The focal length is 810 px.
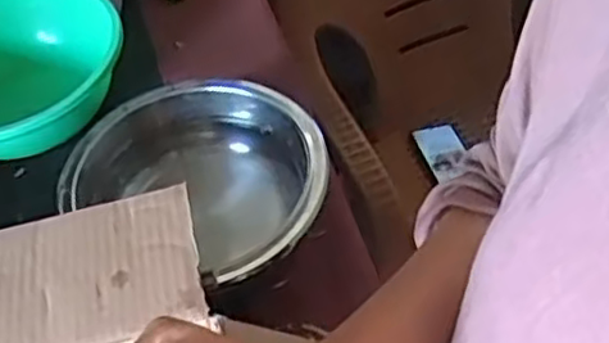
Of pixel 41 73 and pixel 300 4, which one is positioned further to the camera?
pixel 300 4

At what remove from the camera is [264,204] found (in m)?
0.76

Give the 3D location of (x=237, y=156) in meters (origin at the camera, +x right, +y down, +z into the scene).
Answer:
(-0.062, -0.014, 0.755)

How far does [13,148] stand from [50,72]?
185mm

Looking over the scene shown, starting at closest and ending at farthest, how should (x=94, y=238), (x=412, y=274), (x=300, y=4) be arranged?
(x=412, y=274)
(x=94, y=238)
(x=300, y=4)

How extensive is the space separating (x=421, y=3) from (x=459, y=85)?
5.99 inches

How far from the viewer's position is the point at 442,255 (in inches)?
15.00

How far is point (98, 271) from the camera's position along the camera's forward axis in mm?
557

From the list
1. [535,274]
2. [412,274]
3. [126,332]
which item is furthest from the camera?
[126,332]

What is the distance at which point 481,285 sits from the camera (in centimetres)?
29.9

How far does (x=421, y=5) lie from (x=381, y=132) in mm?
225

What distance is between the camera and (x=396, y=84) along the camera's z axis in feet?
4.45

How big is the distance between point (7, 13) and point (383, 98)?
657mm

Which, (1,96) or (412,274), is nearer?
(412,274)

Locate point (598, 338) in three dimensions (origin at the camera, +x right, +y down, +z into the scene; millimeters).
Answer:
(90, 51, 250)

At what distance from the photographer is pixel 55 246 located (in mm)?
571

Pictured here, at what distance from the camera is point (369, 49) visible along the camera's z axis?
1.35 m

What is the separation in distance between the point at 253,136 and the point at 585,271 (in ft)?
1.65

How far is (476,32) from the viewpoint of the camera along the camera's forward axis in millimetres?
1376

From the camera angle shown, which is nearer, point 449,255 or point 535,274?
point 535,274

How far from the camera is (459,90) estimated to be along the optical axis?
135.6 cm

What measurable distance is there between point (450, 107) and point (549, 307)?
111.2 cm

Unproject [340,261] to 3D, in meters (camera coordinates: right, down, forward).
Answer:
(0.031, 0.078, 0.707)
